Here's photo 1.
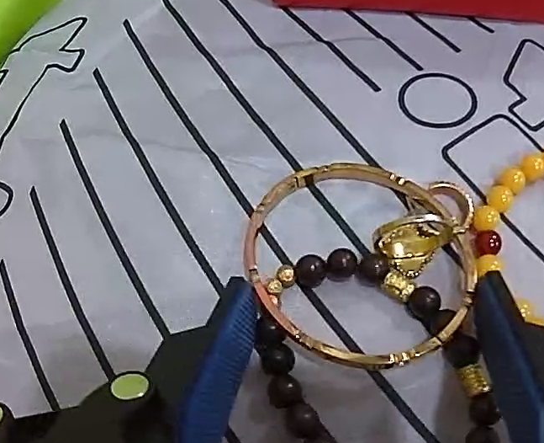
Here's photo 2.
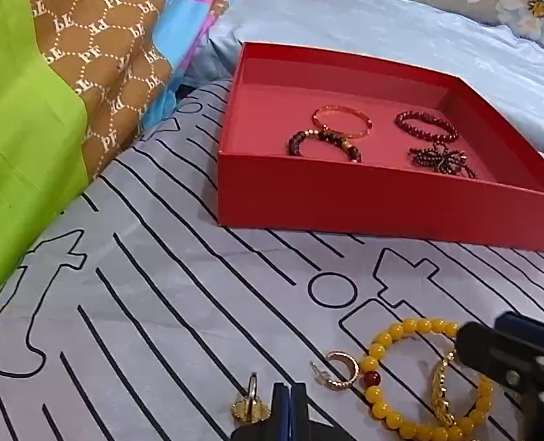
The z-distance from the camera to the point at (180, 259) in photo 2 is 8.0 inches.
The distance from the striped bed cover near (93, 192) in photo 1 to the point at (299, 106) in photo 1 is 2.8 inches.
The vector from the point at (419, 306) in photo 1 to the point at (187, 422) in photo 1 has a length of 2.7 inches.
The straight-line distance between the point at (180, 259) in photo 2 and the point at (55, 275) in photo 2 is 2.7 inches.
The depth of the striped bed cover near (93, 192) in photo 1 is 6.1 inches.
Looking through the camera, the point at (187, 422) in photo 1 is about 3.1 inches away.
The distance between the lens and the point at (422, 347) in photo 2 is 6.8 inches.
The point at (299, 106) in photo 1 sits 6.4 inches from the camera.
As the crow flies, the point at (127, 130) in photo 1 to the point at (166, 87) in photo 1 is 0.8 inches.
